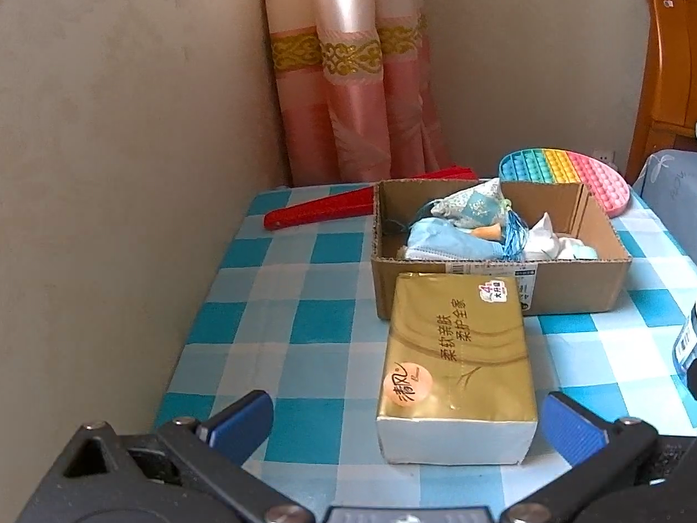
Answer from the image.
(1) Which side of the frame should the arm head for if it wants to avoid the gold plastic-wrapped tissue pack: left or right?
Solution: left
(2) Which way should the camera pan to bring the gold plastic-wrapped tissue pack to the centre of the view, right or left?
Solution: right
(3) Which direction of camera yaw, left or right, would bring the open brown cardboard box at pixel (572,279) closer to the middle of the image?
Solution: right
